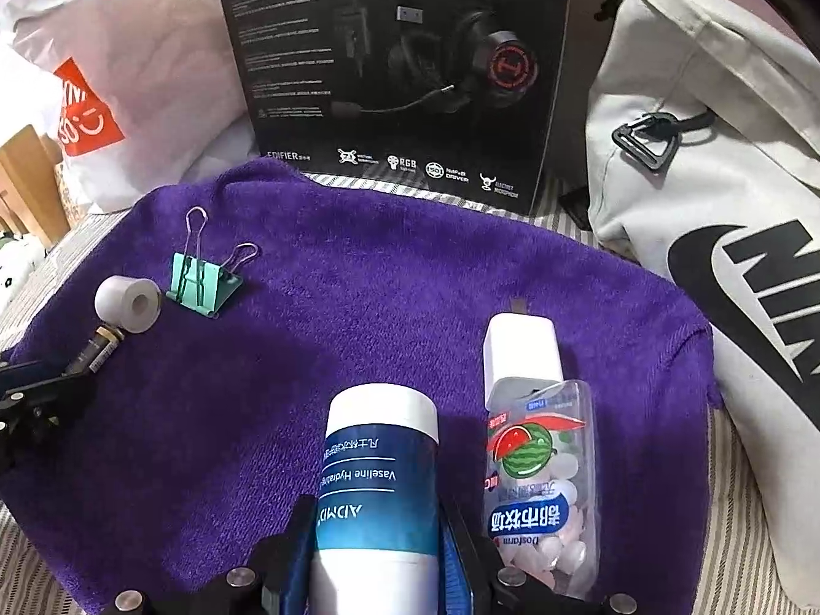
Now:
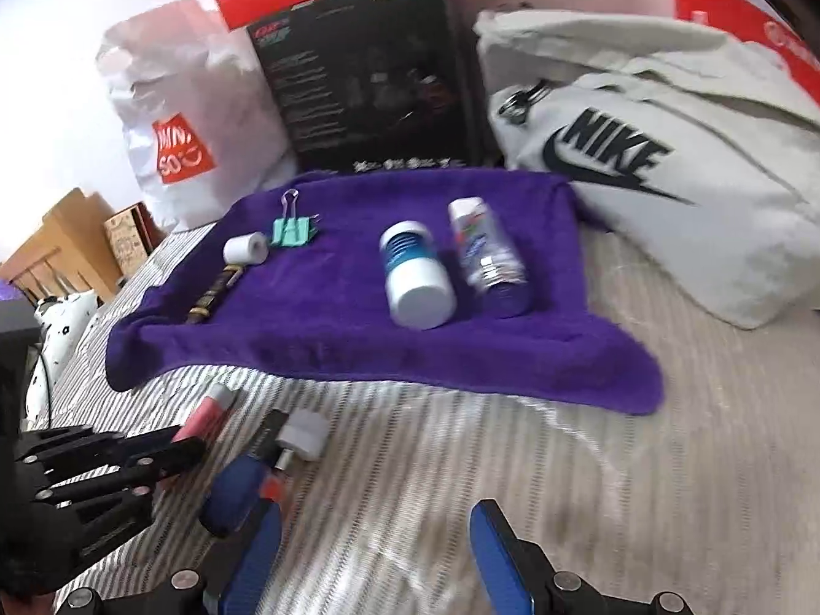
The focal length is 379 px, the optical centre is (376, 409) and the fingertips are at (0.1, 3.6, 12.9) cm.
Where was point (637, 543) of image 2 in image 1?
out of view
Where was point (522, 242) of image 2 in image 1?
[604, 439]
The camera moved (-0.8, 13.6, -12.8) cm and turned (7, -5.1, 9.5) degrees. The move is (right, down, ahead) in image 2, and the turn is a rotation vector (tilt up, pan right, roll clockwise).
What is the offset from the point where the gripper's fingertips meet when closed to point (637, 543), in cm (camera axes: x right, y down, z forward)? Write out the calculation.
Match in image 1: out of view, so can't triangulate
Depth by eye ≈ 13.6 cm
Right of the camera ≈ 12.0 cm
Down from the camera ≈ 6.1 cm
Offset = (right, down, depth) - fingertips = (12.0, 6.1, 13.6) - (0.1, 3.6, 12.9) = (11.9, 2.5, 0.7) cm
Between the fingers? no
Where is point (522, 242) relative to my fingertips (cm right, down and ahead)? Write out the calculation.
Match in image 1: (604, 439)
Lens distortion: too large to triangulate
Depth by eye ≈ 25.0 cm
Right of the camera ≈ 11.0 cm
Down from the camera ≈ -12.6 cm
Offset = (right, down, depth) - fingertips = (11.0, -12.6, 25.0) - (0.1, 3.6, 12.9) = (10.9, -16.2, 12.1) cm
Between the fingers? no
